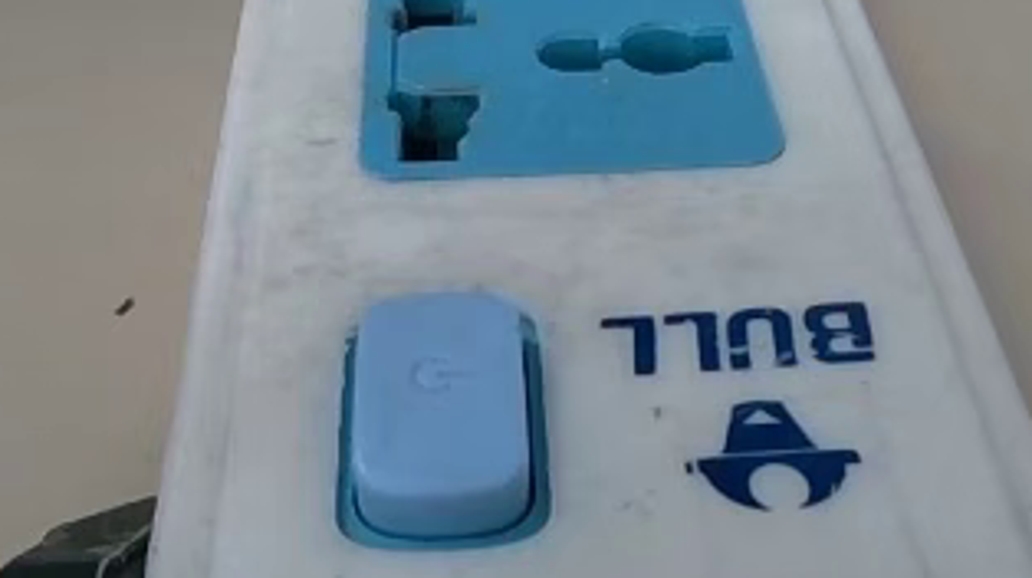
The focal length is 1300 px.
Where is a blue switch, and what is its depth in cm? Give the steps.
Location: (442, 392)
Edge pixels: (346, 418), (530, 418)
Size in pixels = 530 - 346 = 184 px
Actual size: about 1.1 cm
Depth = focal length * actual size / size in pixels = 1300 * 1.1 / 184 = 7.8 cm
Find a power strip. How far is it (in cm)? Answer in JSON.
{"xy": [616, 527], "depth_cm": 7.5}
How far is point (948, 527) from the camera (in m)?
0.074
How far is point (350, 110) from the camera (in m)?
0.103
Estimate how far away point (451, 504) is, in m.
0.073
